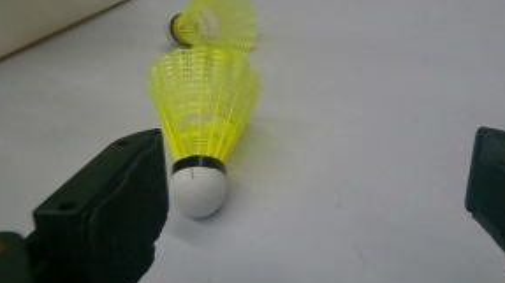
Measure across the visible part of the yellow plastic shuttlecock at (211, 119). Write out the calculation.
Actual size ≈ 7.7 cm
Edge pixels: (197, 49), (226, 195)
Size in pixels = √((226 - 197)² + (195 - 49)²) = 149 px
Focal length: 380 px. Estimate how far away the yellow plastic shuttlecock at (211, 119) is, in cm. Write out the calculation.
Distance from the camera = focal length × actual size / size in pixels = 380 × 7.7 / 149 = 19.6 cm
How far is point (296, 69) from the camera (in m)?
0.29
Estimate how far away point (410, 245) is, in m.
0.17
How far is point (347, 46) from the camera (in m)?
0.31
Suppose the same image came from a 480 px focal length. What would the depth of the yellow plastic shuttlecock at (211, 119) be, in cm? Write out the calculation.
Distance from the camera = focal length × actual size / size in pixels = 480 × 7.7 / 149 = 24.8 cm
